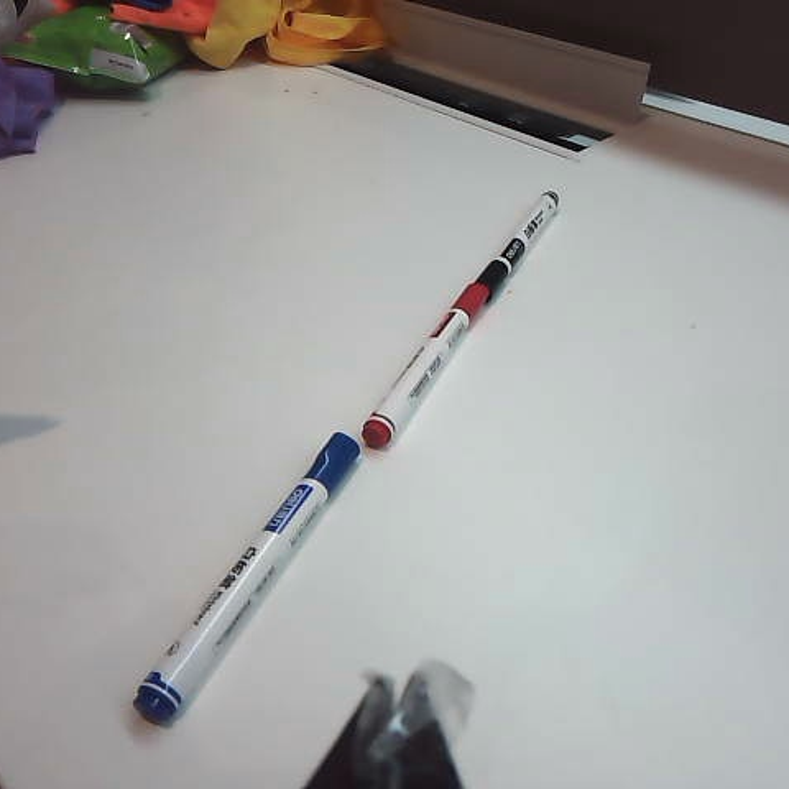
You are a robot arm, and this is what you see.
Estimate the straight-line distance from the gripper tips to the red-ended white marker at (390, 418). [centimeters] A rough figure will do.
Around 28 cm to the red-ended white marker at (390, 418).

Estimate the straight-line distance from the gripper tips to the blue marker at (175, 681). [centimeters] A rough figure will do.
Around 21 cm to the blue marker at (175, 681).

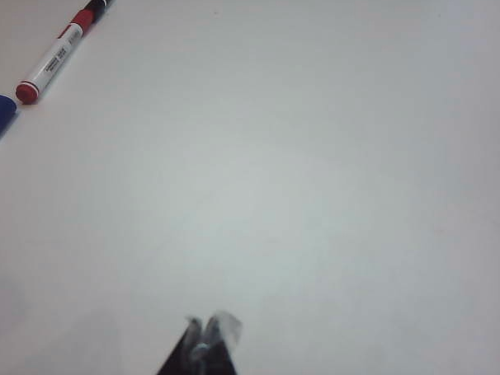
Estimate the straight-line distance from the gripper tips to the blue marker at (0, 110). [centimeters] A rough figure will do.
Around 26 cm to the blue marker at (0, 110).

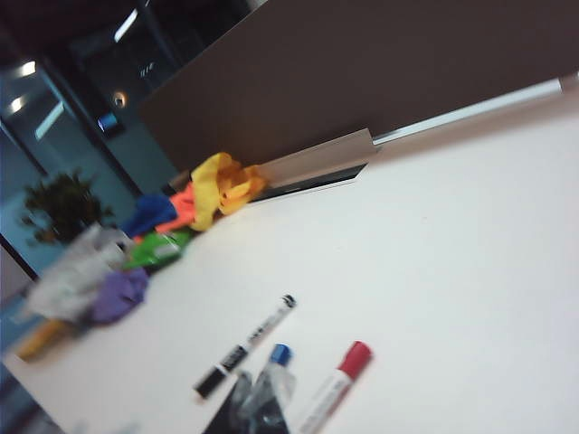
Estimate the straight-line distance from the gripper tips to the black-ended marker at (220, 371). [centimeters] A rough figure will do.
Around 38 cm to the black-ended marker at (220, 371).

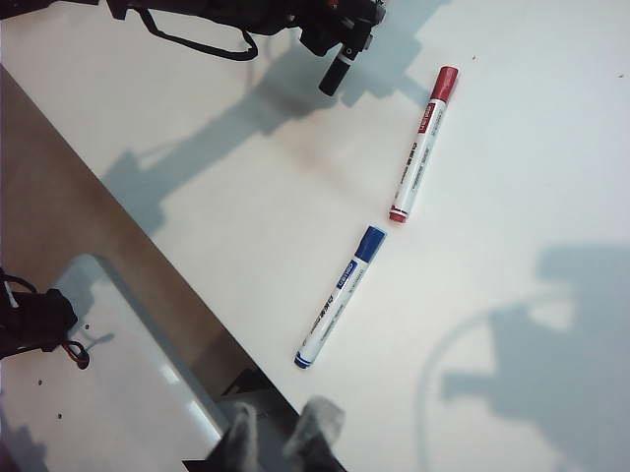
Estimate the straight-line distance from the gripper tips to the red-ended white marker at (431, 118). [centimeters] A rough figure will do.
Around 35 cm to the red-ended white marker at (431, 118).

